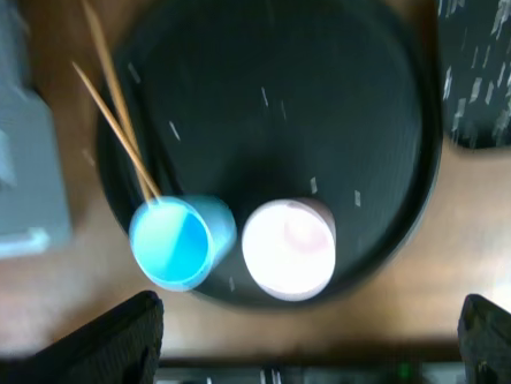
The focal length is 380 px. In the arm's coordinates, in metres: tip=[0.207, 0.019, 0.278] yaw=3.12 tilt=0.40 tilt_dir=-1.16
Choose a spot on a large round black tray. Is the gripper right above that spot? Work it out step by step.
Large round black tray: at (272, 65)
Where the gripper would land: (360, 192)
Gap right in the image: about -0.091 m
Gap up in the image: about 0.129 m
Image right, in the arm's axes = (cos(yaw), sin(yaw)) = (cos(3.12), sin(3.12)) = (-1.000, 0.022)
Image up, in the arm's axes = (-sin(yaw), cos(yaw)) = (-0.022, -1.000)
Move = gap right * image right + gap up * image up = -0.091 * (-1.000, 0.022) + 0.129 * (-0.022, -1.000) = (0.088, -0.131) m
Goal = tip + move = (0.207, 0.019) + (0.088, -0.131) = (0.295, -0.112) m
Distance to move = sqrt(0.088^2 + (-0.131)^2) = 0.158 m
Lined up (within 0.02 m)? 0.158 >= 0.02, so no
